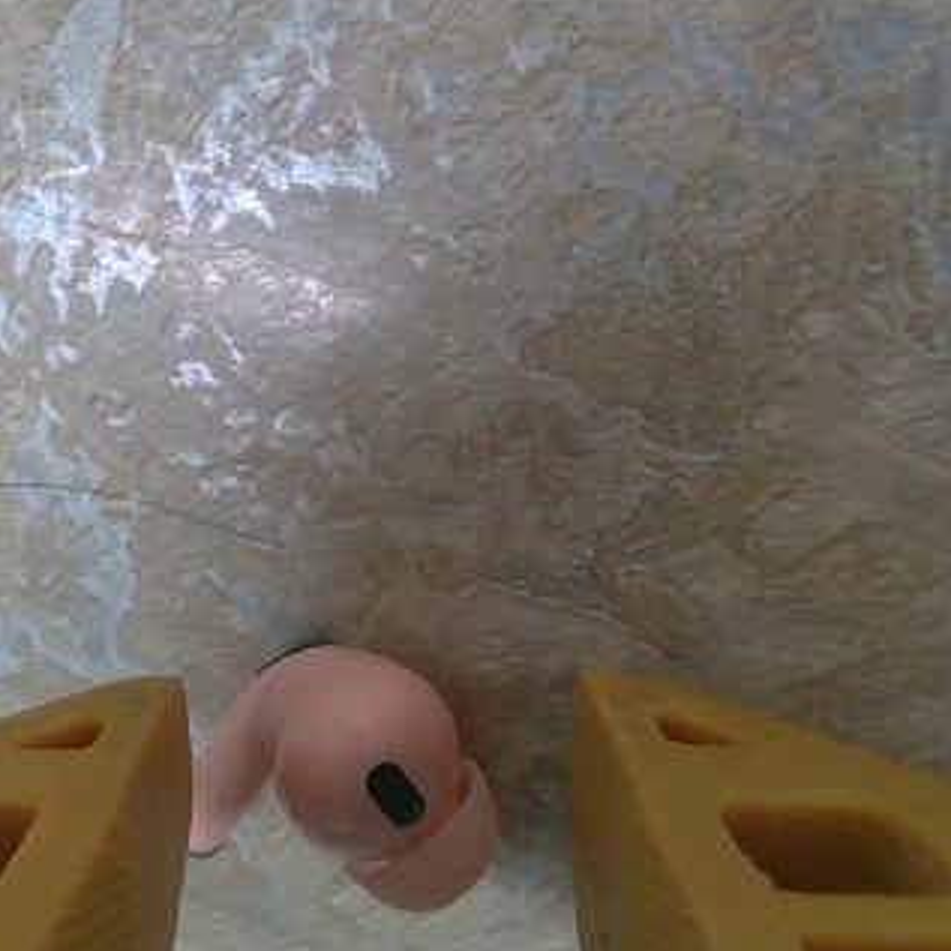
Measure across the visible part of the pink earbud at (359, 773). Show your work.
Real size ≈ 2.4 cm
Opposite edges: (216, 735), (494, 810)
Apparent size = sqrt((494 - 216)^2 + (810 - 735)^2) = 288 px
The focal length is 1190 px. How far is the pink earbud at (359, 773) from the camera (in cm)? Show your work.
Distance = focal length * real size / apparent size = 1190 * 2.4 / 288 = 9.9 cm
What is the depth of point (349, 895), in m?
0.11
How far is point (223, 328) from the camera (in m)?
0.10
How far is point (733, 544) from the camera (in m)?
0.09
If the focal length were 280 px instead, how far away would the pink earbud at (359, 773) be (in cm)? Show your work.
Distance = focal length * real size / apparent size = 280 * 2.4 / 288 = 2.3 cm
